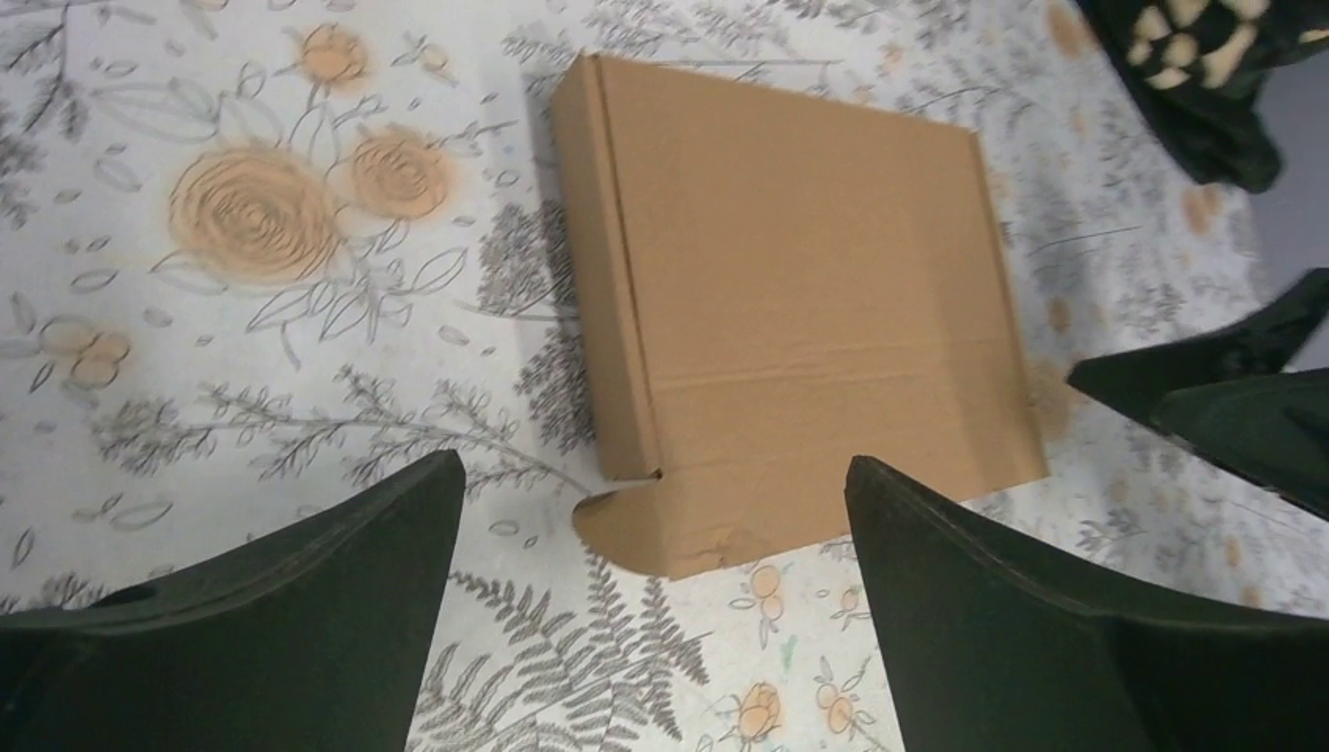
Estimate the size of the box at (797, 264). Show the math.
True span ~ 16.1 cm
Edge pixels: (788, 93), (812, 542)
Apparent span = sqrt((812 - 788)**2 + (542 - 93)**2) = 450 px
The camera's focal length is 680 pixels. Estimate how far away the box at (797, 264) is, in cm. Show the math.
Depth = focal length * true span / apparent span = 680 * 16.1 / 450 = 24.3 cm
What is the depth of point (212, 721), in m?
0.07
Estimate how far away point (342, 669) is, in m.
0.09
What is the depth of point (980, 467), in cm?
26.9
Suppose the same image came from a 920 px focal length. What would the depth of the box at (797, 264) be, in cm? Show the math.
Depth = focal length * true span / apparent span = 920 * 16.1 / 450 = 32.9 cm
